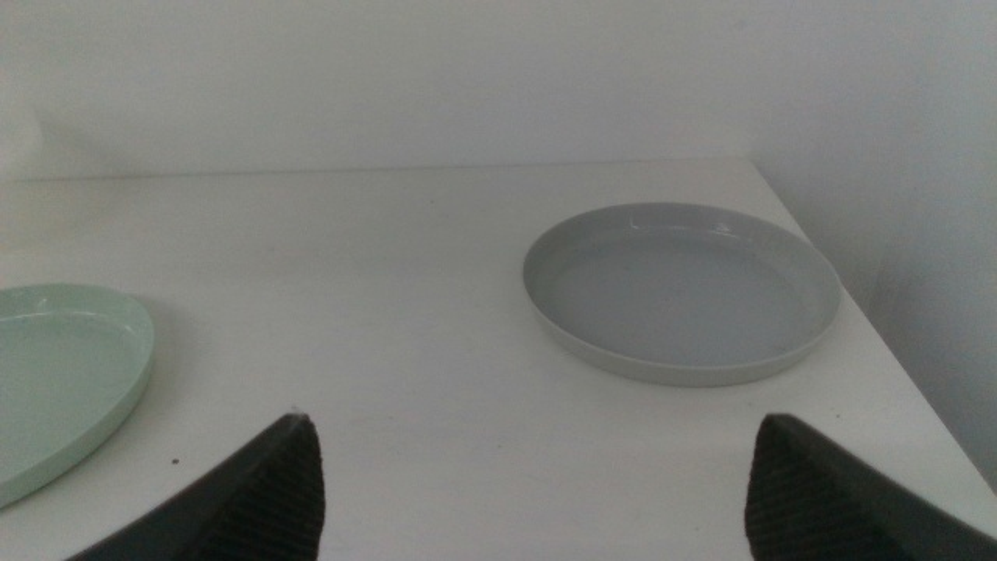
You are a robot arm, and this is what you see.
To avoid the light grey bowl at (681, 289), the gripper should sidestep left.
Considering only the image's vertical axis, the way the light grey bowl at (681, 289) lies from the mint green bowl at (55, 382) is up.
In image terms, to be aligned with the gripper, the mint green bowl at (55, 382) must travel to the right.
